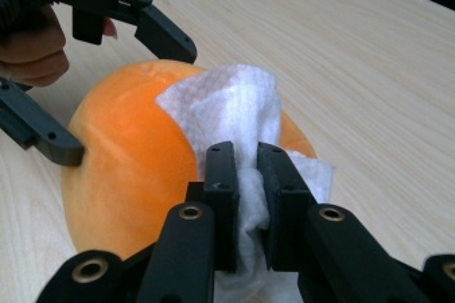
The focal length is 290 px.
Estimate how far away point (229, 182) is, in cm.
7.6
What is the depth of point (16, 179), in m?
0.211
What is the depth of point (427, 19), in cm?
37.0
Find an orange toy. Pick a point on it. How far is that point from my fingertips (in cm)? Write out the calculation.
Where the fingertips would meet: pixel (236, 166), depth ≈ 11.2 cm
Orange toy: pixel (124, 187), depth ≈ 10.0 cm
Forward = object depth - fingertip depth = 10.0 - 11.2 = -1.2 cm
Right of the fingertips ≈ -3.9 cm
Down from the fingertips ≈ 0.6 cm
Distance = √(forward² + right² + down²) = √((-1.2)² + (-3.9)² + 0.6²) = 4.1 cm
